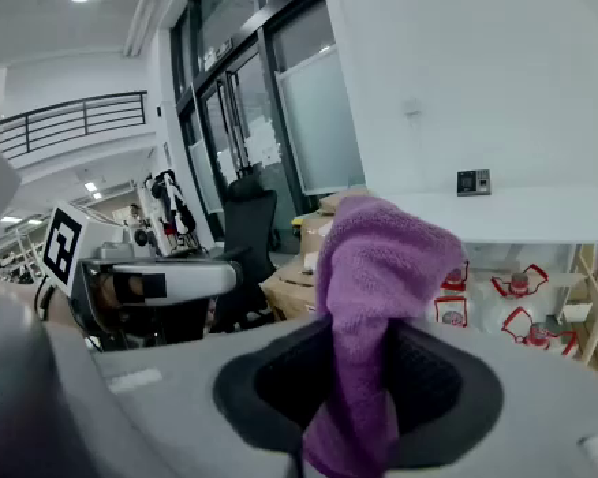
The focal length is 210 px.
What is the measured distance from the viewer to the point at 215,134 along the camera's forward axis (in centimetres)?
290.3

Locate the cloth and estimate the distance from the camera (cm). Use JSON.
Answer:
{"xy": [373, 318], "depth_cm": 8.9}

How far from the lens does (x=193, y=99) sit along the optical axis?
9.520 feet

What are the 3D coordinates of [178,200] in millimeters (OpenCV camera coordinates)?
(-2158, -631, 3548)

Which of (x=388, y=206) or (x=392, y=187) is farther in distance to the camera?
(x=392, y=187)

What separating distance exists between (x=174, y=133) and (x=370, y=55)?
3.933 metres

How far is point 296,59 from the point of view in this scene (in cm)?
160.1

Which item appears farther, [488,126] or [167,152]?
[167,152]

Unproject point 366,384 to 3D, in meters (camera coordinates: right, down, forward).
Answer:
(0.031, 0.077, 0.093)

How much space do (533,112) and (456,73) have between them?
0.456 m

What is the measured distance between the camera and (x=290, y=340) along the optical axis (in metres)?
0.084

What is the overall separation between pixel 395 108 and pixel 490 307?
1125 mm

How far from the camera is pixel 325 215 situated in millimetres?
1294

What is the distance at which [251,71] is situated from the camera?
198.2 cm

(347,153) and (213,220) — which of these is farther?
(213,220)

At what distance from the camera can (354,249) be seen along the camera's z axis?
0.100 meters

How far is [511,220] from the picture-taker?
420 millimetres

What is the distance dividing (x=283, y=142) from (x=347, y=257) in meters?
2.118
